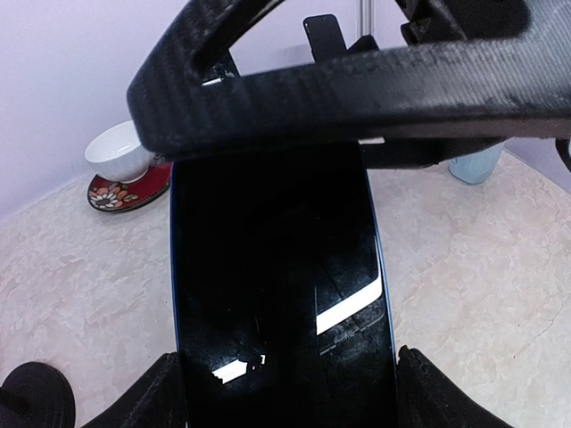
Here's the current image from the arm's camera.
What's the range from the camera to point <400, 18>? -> 57.7cm
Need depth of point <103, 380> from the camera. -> 23.5cm
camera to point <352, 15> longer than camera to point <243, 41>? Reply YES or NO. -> YES
